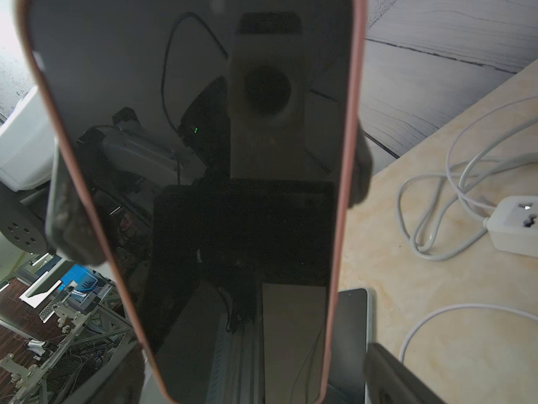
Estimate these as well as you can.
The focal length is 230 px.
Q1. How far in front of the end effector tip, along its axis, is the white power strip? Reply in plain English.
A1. I'd say 0.133 m.

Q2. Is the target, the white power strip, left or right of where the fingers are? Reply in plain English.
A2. From what I can see, right.

